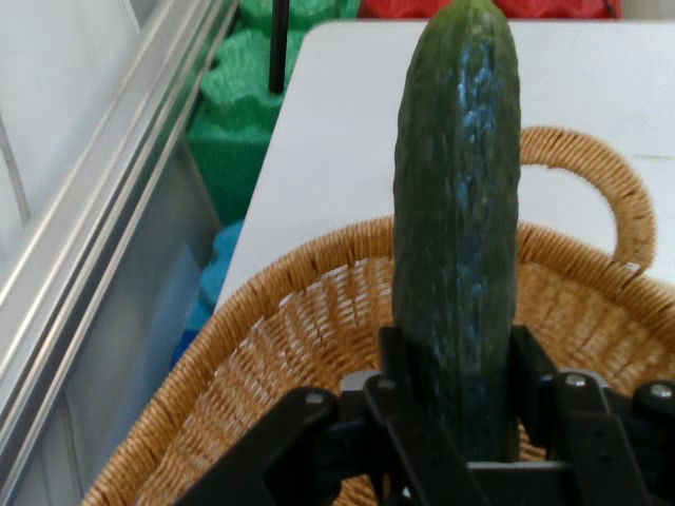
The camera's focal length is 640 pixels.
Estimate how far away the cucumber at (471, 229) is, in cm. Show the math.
Physical span ≈ 3.1 cm
Opposite edges: (393, 229), (515, 230)
Span in the image = √((515 − 393)² + (230 − 229)²) = 122 px
Depth = focal length × physical span ÷ span in the image = 640 × 3.1 ÷ 122 = 16.3 cm
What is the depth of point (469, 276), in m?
0.15
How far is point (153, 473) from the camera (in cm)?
29.7
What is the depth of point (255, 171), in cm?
73.0
